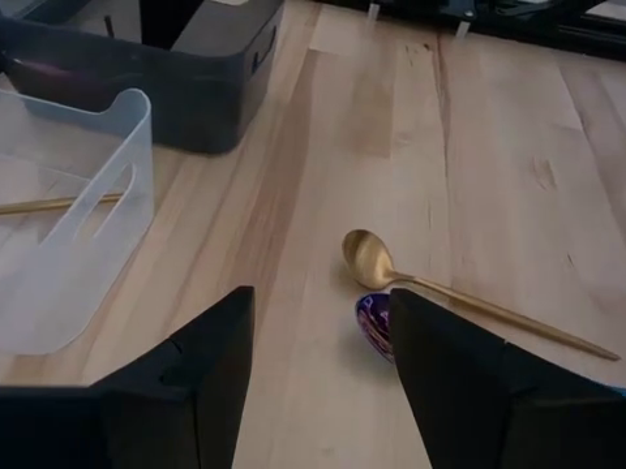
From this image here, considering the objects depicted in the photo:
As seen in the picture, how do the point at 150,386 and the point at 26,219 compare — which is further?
the point at 26,219

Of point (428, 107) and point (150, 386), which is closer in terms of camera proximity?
point (150, 386)

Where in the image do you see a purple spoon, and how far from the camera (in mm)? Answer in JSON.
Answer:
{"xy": [373, 325], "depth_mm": 220}

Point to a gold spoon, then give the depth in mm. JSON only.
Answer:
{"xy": [368, 261], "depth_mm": 257}

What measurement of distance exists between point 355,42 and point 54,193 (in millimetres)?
345

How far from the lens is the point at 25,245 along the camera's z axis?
0.246m

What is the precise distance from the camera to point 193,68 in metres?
0.260

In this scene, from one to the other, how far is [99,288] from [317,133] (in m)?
0.211

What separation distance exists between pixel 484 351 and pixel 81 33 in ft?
0.941

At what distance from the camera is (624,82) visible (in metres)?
0.492

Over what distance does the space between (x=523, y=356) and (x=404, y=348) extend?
29mm

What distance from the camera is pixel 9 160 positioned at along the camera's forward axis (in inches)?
11.28

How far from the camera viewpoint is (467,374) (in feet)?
0.232

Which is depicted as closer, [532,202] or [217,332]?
[217,332]

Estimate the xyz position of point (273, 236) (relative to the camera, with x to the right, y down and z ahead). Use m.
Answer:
(-0.027, 0.001, 0.281)

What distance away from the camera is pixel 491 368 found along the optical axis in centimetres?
6.6

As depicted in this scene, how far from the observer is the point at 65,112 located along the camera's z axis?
0.284m

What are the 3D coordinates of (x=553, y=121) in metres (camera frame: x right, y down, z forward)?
(0.232, -0.109, 0.419)

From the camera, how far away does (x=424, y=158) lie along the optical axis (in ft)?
1.169
